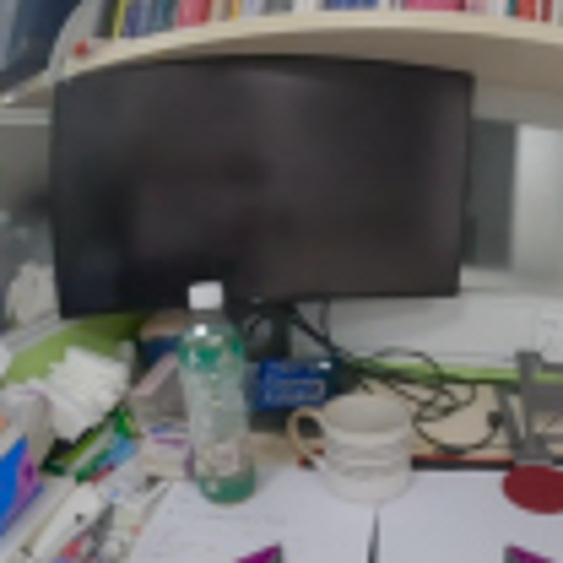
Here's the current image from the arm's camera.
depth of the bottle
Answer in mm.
405 mm

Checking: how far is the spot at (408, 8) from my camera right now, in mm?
419 mm

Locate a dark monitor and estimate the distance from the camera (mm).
(267, 170), 582 mm

